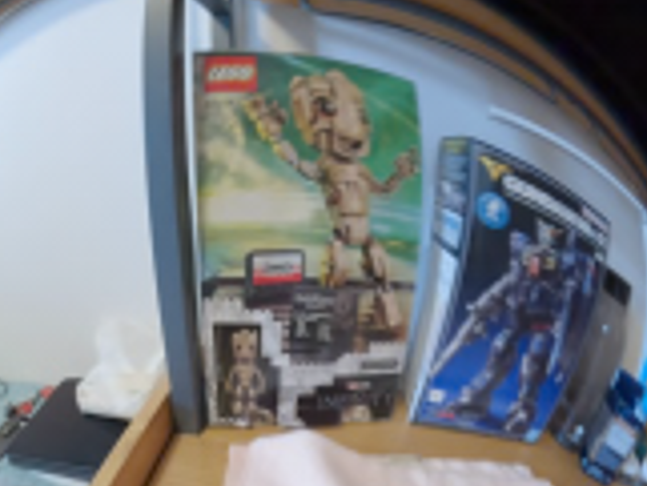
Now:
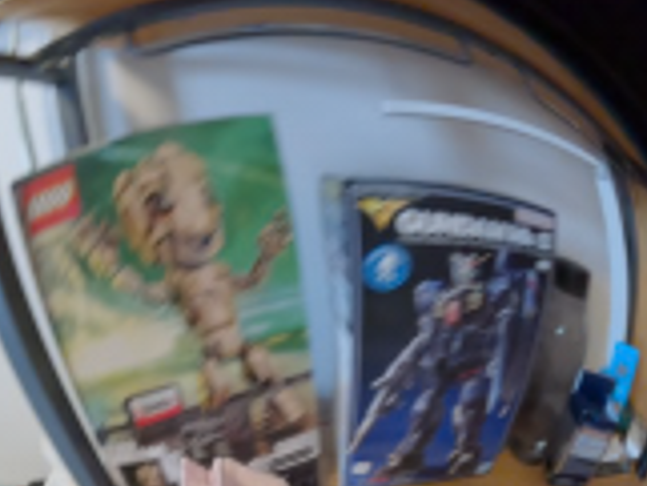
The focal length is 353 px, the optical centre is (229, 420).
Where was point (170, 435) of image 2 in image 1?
[280, 303]
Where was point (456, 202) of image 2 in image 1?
[543, 184]
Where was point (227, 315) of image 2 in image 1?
[361, 207]
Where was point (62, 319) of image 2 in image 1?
[213, 164]
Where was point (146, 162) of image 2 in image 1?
[319, 76]
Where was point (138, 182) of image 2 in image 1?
[310, 86]
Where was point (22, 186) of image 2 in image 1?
[204, 57]
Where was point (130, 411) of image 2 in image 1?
[251, 266]
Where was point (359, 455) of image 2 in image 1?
[438, 380]
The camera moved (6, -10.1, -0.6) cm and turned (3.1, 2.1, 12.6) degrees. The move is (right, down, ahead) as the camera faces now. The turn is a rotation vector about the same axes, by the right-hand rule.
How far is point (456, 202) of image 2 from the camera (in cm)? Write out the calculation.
Same point in image 1: (543, 184)
Lens distortion: too large to triangulate
Depth: about 15.9 cm
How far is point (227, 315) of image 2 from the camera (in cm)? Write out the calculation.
Same point in image 1: (361, 207)
Lens distortion: too large to triangulate
Depth: about 25.0 cm
